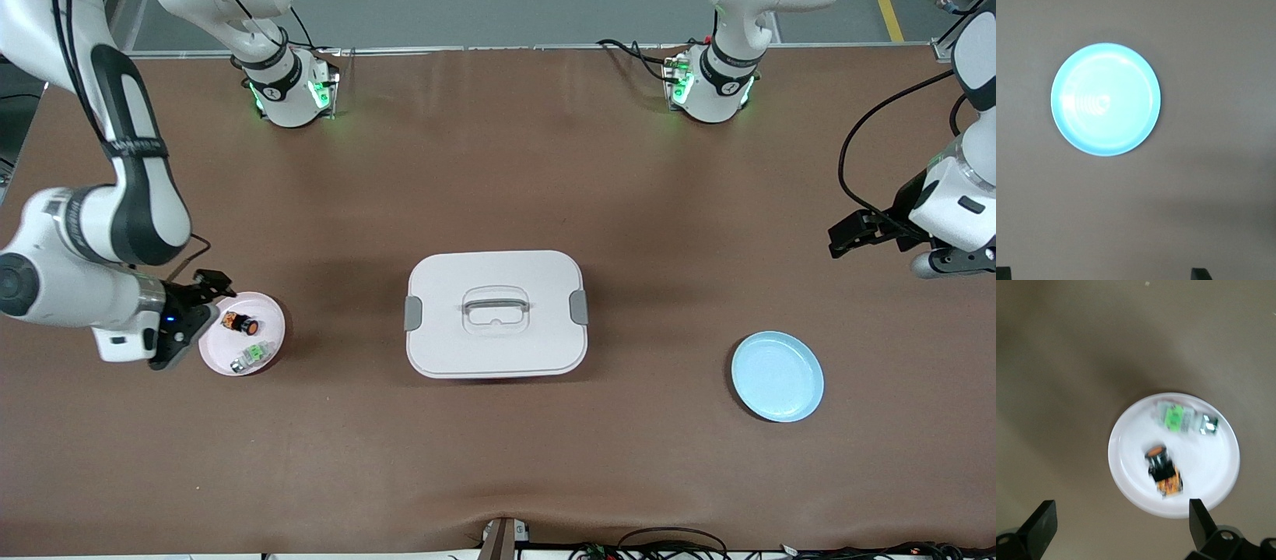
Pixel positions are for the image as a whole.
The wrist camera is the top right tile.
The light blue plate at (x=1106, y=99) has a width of 18.7 cm.
